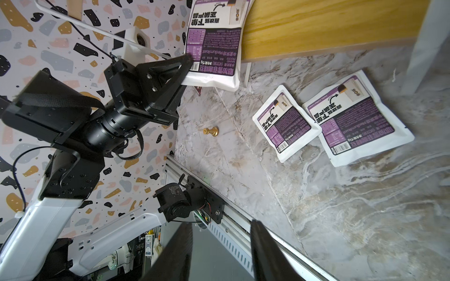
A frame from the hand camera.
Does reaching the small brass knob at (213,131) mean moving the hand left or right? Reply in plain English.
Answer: The lateral correction needed for the small brass knob at (213,131) is to the left.
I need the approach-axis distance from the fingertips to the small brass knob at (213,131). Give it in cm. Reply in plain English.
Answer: Looking down the gripper's axis, the fingertips are behind the small brass knob at (213,131) by 37.7cm.
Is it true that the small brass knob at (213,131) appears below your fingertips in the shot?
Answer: No.
